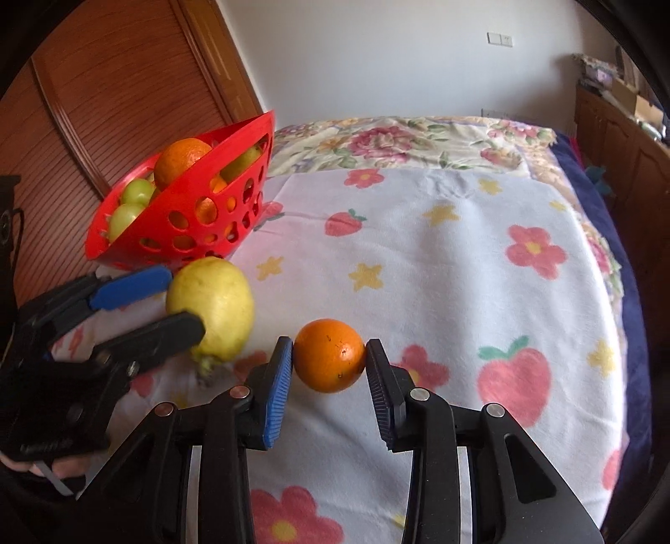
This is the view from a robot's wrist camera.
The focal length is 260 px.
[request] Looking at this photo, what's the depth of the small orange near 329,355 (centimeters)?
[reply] 10.4 cm.
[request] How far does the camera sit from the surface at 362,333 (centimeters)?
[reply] 14.7 cm.
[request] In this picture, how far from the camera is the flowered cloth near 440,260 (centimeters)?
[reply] 16.4 cm.
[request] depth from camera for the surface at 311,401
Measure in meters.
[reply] 0.128 m.
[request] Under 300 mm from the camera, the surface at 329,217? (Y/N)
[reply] Y.
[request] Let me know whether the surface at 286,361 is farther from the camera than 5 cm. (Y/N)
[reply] Y.
